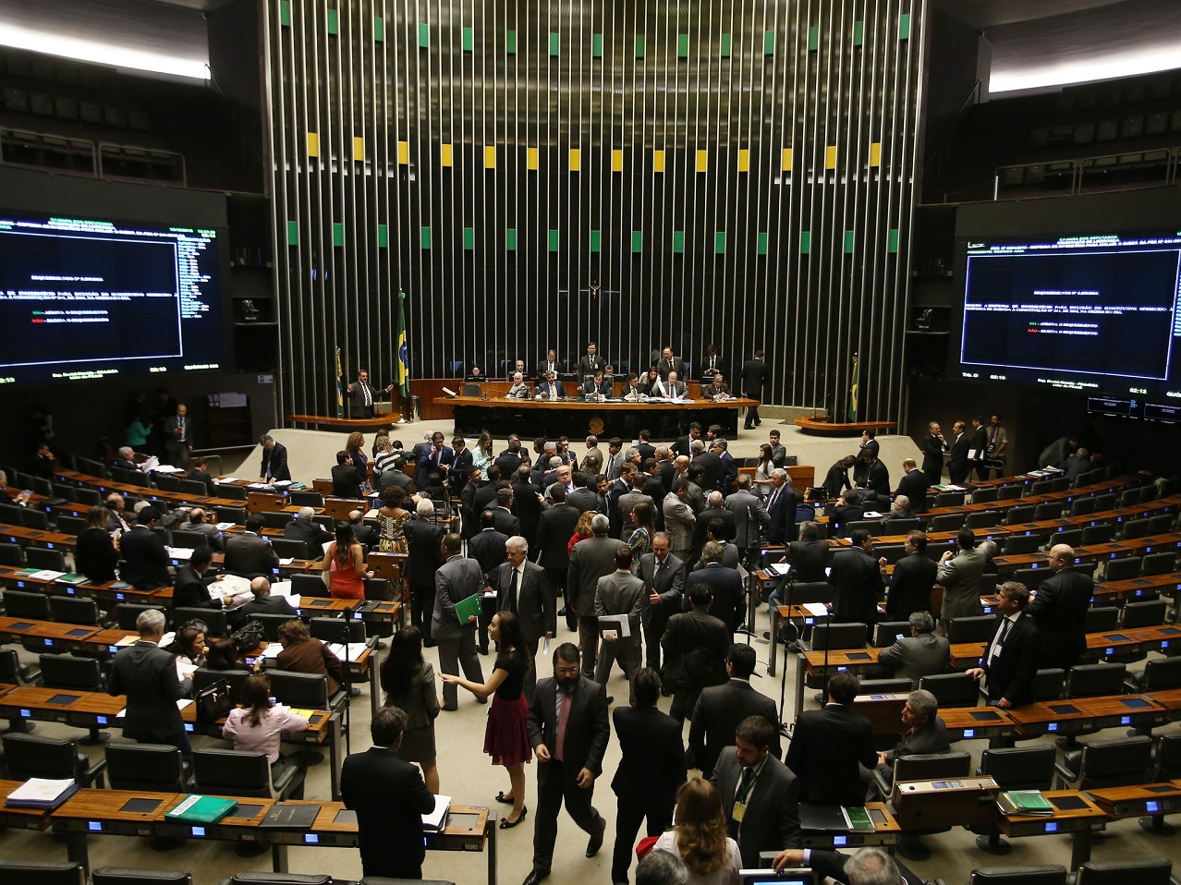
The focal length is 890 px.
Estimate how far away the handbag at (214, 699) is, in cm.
503.1
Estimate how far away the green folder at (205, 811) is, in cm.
424.4
